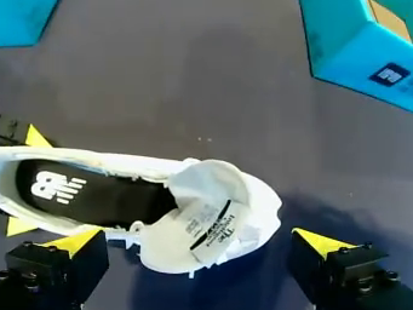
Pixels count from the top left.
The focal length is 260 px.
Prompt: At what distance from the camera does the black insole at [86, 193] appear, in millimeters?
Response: Roughly 226 mm.

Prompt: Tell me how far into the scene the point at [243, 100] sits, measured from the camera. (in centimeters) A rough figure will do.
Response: The point at [243, 100] sits about 32 cm away.

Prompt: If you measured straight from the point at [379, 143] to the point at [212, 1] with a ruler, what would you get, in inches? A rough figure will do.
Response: It's about 14 in.

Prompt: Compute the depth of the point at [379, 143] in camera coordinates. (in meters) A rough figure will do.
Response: Its depth is about 0.35 m.

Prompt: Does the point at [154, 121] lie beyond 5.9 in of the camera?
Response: Yes

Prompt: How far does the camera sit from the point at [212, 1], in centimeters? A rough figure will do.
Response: Somewhere near 34 cm.

